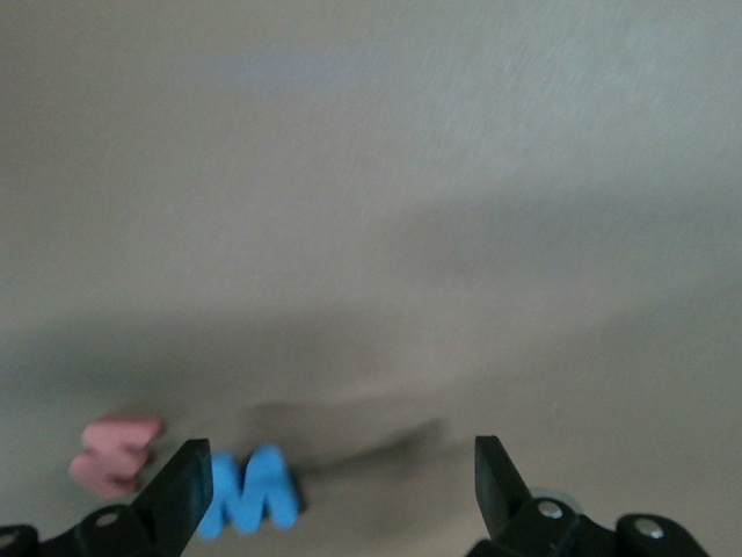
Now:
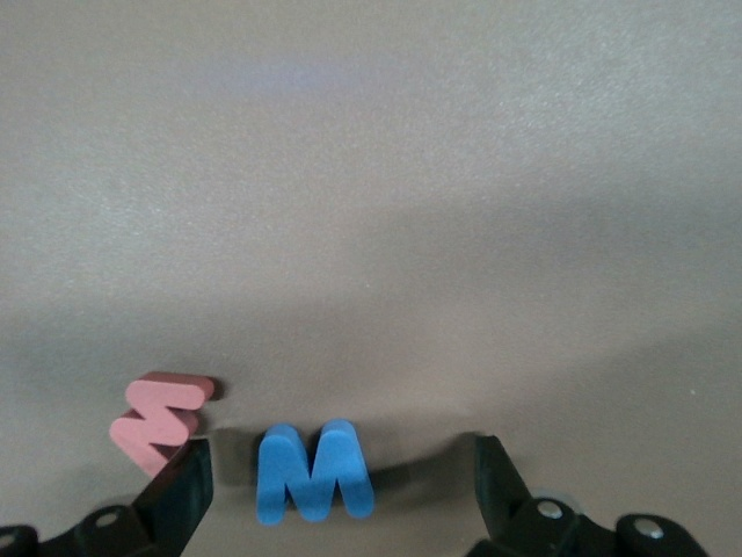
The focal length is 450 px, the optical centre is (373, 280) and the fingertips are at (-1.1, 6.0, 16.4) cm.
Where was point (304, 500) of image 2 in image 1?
[238, 516]
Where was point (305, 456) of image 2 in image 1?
[237, 479]
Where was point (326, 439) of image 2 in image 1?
[254, 462]
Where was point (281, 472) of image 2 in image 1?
[218, 494]
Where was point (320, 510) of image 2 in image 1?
[251, 524]
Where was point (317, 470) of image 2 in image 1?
[247, 490]
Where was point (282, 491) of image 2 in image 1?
[219, 511]
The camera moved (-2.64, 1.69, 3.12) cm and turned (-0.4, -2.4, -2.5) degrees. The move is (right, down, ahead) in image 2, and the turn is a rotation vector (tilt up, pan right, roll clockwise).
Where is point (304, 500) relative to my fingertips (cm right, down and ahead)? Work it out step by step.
In image 1: (238, 516)
Lens distortion: small
Without the rotation = (238, 516) rotated by (0.4, 2.4, 2.5) degrees = (249, 504)
Parallax in x = 249 - 304 = -55 px
Pixels from centre = 249 - 373 = -124 px
Depth = (focal length * move right - pixels from centre * move ahead) / parallax = (450 * (-2.64) - (-124) * 3.12) / (-55) = (-1188 - (-386.88)) / (-55) = -801.12 / (-55) = 14.6 cm
Right of the camera = (x - centre x) * depth / focal length = (304 - 373) * 14.6 / 450 = -2.2 cm
Down from the camera = (y - centre y) * depth / focal length = (500 - 280) * 14.6 / 450 = 7.1 cm
From the fingertips = (right, down, depth) - fingertips = (-2.2, 7.1, 14.6) - (-1.1, 6.0, 16.4) = (-1.1, 1.1, -1.8) cm
Would the fingertips close on that exact spot? maybe
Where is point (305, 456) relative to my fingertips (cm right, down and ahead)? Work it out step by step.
In image 1: (237, 479)
Lens distortion: small
Without the rotation = (237, 479) rotated by (0.4, 2.4, 2.5) degrees = (249, 467)
Parallax in x = 249 - 305 = -56 px
Pixels from centre = 249 - 373 = -124 px
Depth = (focal length * move right - pixels from centre * move ahead) / parallax = (450 * (-2.64) - (-124) * 3.12) / (-56) = (-1188 - (-386.88)) / (-56) = -801.12 / (-56) = 14.3 cm
Right of the camera = (x - centre x) * depth / focal length = (305 - 373) * 14.3 / 450 = -2.2 cm
Down from the camera = (y - centre y) * depth / focal length = (456 - 280) * 14.3 / 450 = 5.6 cm
From the fingertips = (right, down, depth) - fingertips = (-2.2, 5.6, 14.3) - (-1.1, 6.0, 16.4) = (-1.1, -0.4, -2.1) cm
Would the fingertips close on that exact spot? yes
